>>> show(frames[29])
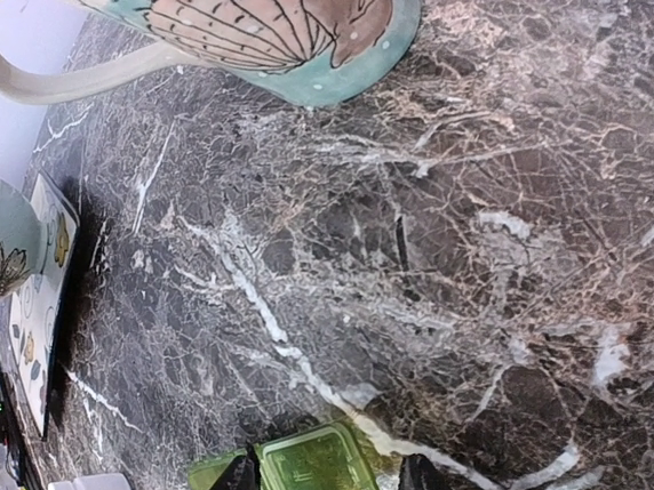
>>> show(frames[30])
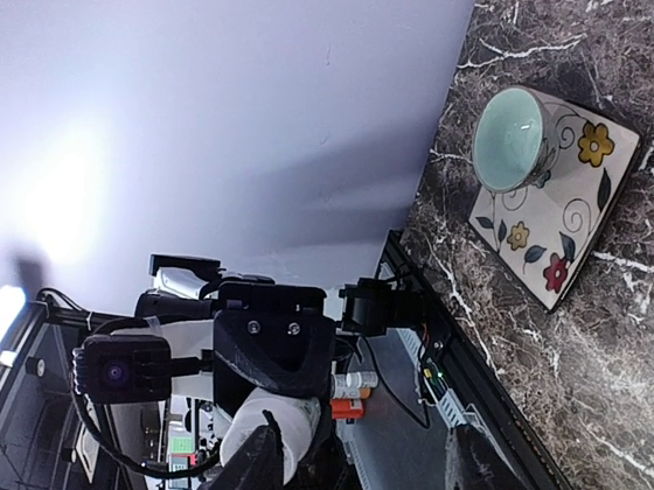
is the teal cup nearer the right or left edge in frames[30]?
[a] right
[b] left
a
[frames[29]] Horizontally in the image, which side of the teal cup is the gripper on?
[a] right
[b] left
a
